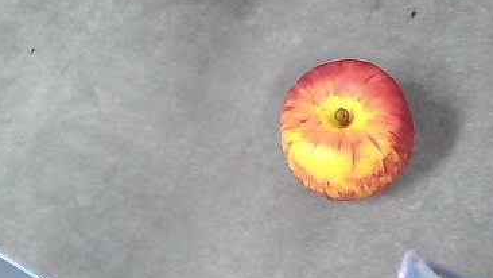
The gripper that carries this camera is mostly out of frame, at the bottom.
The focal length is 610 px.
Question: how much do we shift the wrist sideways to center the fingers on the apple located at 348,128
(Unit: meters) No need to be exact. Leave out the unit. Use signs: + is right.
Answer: +0.07

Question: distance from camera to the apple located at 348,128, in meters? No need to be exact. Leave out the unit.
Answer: 0.30

